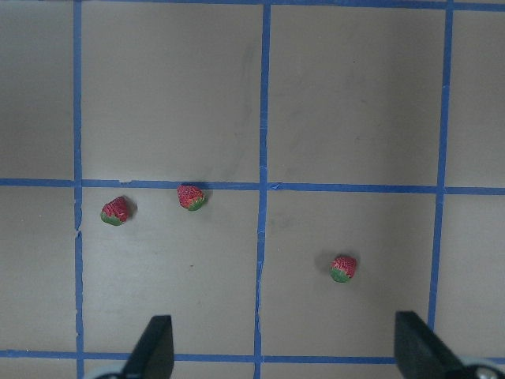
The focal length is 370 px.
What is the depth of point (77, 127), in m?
0.475
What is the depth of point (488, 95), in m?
0.477
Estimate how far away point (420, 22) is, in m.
0.469
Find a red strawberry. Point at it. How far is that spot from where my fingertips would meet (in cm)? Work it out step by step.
Where the fingertips would meet: at (281, 322), depth ≈ 16.0 cm
Red strawberry: at (114, 211), depth ≈ 45.7 cm
Forward = object depth − fingertip depth = 45.7 − 16.0 = 29.7 cm
Right of the fingertips ≈ -18.5 cm
Down from the fingertips ≈ -3.2 cm
Distance = √(forward² + right² + down²) = √(29.7² + (-18.5)² + (-3.2)²) = 35.1 cm
